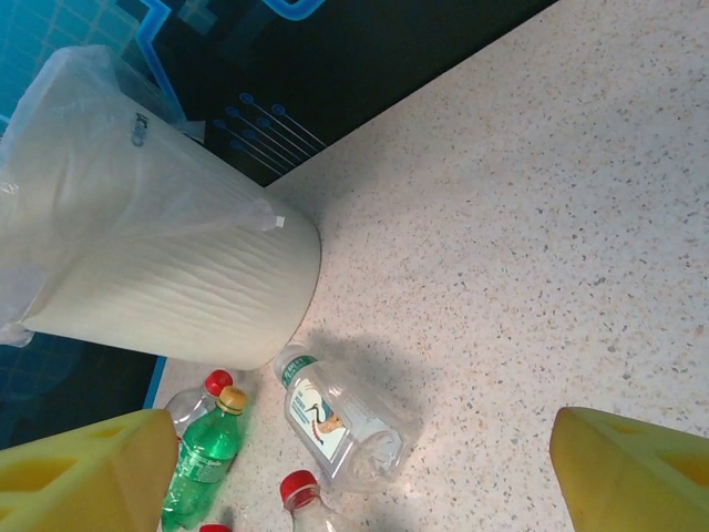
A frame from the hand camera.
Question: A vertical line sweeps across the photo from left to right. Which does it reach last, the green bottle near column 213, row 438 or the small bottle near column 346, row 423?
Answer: the small bottle

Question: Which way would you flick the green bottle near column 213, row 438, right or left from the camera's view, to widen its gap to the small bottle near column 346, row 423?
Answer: left

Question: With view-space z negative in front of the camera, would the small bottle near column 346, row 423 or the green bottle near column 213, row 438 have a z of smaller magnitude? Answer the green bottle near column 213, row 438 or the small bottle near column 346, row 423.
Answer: the small bottle

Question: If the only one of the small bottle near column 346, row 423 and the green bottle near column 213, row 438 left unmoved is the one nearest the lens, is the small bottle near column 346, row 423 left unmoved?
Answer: yes

